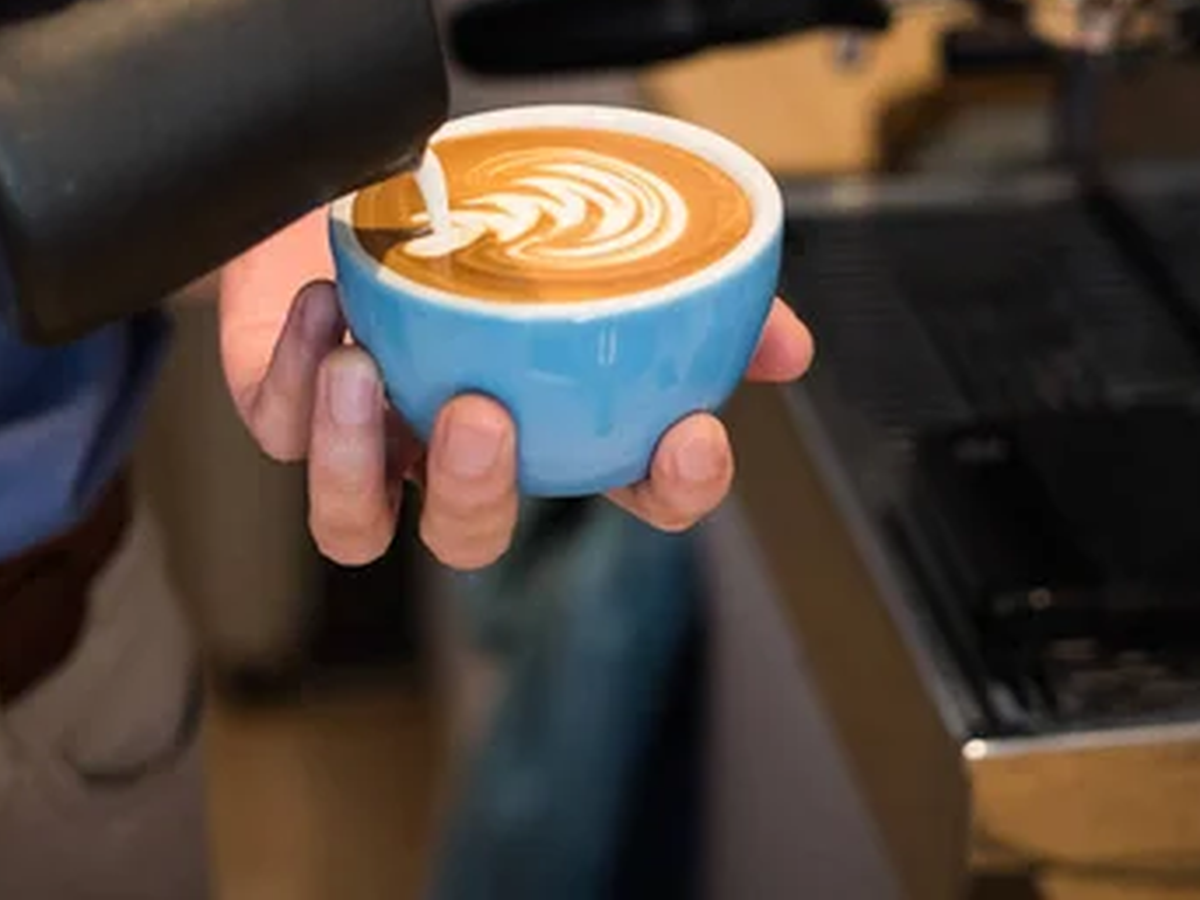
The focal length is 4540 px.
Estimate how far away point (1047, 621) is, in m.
1.234
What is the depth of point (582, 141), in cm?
104.6
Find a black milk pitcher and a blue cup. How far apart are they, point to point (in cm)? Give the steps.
Black milk pitcher: pixel (162, 78), depth ≈ 90.4 cm
Blue cup: pixel (575, 344), depth ≈ 95.1 cm
Offset across the image ≈ 9.9 cm
Depth offset = 95.1 - 90.4 = 4.7 cm
Distance = √(offset across the image² + depth offset²) = √(9.9² + 4.7²) = 11.0 cm
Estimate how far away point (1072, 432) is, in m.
1.317
